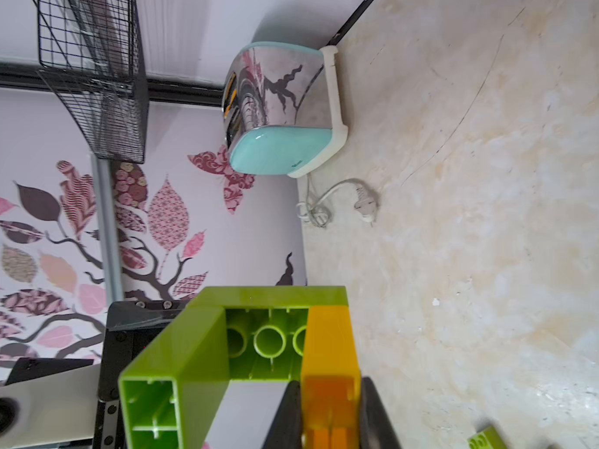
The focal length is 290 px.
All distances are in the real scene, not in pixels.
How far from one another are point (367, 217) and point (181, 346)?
406mm

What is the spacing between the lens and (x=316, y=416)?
77 mm

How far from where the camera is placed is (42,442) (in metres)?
0.23

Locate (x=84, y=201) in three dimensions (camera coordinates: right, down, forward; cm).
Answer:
(-46.6, -4.6, 69.3)

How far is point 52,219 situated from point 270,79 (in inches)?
21.40

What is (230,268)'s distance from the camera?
2.624 ft

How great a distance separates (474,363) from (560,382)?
3.63 inches

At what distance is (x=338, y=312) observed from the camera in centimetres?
11.2

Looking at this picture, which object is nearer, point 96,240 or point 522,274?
point 522,274

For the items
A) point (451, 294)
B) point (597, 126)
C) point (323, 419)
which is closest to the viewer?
point (323, 419)

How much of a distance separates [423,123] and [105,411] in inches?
17.38

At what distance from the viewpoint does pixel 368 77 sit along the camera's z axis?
1.594 feet

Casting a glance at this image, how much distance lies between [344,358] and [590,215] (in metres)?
0.28

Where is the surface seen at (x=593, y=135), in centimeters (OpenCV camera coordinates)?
(24.5, -6.9, 22.1)

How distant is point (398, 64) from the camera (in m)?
0.42

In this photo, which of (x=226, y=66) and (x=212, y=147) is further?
(x=212, y=147)

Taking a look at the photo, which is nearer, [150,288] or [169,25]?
[169,25]

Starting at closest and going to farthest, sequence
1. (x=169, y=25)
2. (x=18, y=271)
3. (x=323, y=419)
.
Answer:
(x=323, y=419)
(x=169, y=25)
(x=18, y=271)

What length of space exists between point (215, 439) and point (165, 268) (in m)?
0.43

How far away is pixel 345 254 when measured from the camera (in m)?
0.60

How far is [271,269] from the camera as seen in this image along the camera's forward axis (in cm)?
83.9

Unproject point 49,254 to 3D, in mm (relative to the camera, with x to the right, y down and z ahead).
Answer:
(-517, 59, 665)

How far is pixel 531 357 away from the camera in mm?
277
